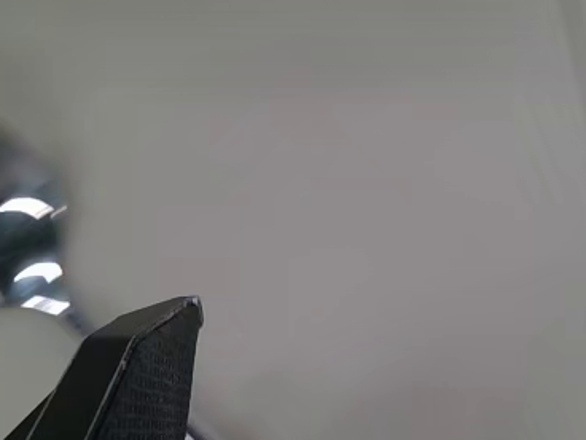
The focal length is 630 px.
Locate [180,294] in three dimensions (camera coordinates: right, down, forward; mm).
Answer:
(-27, 18, 151)

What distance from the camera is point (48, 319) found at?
0.145 m

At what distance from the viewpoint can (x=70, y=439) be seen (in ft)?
0.199

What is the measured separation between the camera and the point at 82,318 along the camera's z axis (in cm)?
14.7

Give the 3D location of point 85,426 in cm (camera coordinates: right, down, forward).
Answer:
(-2.1, 2.1, 6.2)

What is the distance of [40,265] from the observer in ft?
0.483

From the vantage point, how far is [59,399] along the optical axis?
2.58 inches

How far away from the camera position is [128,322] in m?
0.083

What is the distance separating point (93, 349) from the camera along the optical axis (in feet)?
0.241

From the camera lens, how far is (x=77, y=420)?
0.063 metres

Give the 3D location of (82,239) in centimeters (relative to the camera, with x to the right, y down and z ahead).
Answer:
(-5.0, 0.5, 15.1)

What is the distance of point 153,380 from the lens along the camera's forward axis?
78 mm
